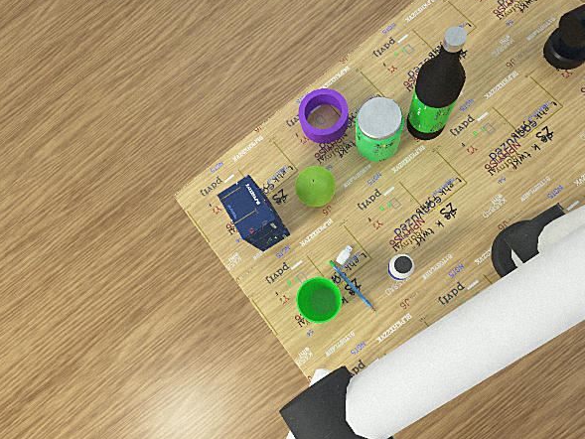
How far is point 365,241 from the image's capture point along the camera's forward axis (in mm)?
904

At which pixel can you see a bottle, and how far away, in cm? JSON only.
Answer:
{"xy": [400, 267], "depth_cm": 79.1}

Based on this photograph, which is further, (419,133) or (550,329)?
(419,133)

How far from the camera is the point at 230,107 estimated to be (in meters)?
1.889

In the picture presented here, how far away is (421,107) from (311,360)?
0.512 metres

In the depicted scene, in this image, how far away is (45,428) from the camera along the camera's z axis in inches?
68.25

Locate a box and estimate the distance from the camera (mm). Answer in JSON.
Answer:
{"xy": [253, 214], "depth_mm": 771}

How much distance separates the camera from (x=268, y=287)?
2.997ft

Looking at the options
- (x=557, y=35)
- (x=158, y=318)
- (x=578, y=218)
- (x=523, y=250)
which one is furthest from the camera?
(x=158, y=318)

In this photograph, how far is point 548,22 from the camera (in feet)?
3.078

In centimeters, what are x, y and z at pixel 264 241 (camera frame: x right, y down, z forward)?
(-5.3, 4.3, 86.2)

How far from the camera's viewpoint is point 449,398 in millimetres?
471

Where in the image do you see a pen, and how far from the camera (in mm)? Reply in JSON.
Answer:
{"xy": [352, 285], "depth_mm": 883}

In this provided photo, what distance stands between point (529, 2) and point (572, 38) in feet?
0.561

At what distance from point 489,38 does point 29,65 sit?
2.020 metres

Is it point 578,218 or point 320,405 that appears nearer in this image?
point 320,405

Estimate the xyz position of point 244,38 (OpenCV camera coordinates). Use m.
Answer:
(-0.205, -0.779, 1.945)

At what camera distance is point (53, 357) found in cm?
178.7

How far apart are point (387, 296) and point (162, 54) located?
1610 millimetres

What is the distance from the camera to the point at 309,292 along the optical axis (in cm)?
87.2
